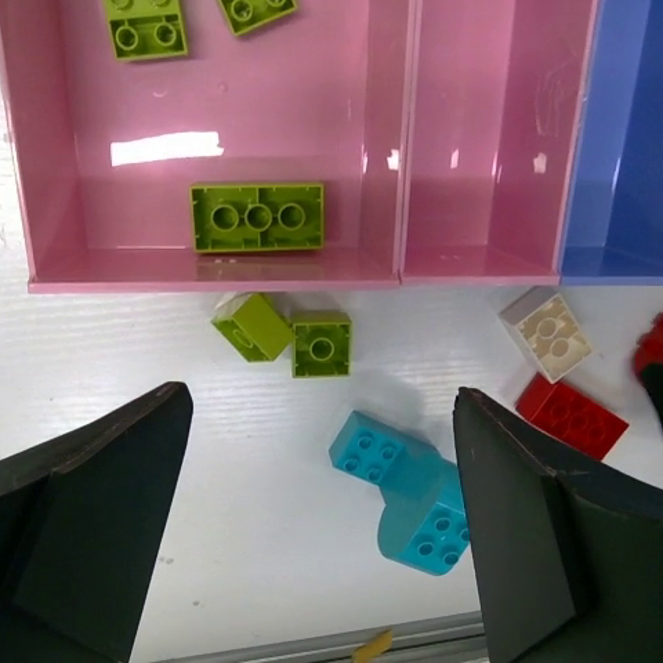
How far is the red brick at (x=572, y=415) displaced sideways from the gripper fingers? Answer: Right by 15.0 cm.
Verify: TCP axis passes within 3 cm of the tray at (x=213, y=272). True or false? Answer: False.
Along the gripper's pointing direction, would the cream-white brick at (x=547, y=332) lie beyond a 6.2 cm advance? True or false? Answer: True.
